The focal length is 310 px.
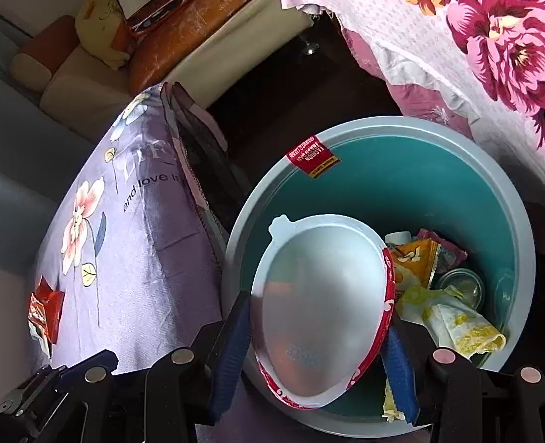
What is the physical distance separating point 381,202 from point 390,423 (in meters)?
0.218

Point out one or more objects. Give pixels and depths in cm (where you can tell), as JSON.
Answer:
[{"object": "red wrapper", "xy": [43, 308]}, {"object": "orange packet", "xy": [411, 261], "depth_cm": 26.0}]

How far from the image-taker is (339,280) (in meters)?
0.110

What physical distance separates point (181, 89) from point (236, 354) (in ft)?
1.806

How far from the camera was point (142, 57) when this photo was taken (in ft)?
3.099

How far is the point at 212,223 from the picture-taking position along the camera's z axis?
0.316m

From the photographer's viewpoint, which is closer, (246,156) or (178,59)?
(178,59)

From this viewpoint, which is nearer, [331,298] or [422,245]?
[331,298]

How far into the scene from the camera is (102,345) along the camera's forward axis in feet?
0.838

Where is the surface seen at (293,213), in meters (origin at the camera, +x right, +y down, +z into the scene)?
(0.020, -0.008, 0.287)

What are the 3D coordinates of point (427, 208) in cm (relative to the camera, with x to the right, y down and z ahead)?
(15.7, -1.3, 28.1)

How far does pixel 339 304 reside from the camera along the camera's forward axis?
10.6 cm

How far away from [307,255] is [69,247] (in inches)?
17.94

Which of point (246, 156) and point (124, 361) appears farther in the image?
point (246, 156)

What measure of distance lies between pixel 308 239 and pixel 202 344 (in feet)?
0.185

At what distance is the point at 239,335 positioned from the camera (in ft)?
0.319

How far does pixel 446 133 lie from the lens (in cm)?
18.6

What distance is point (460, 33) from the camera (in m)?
0.186
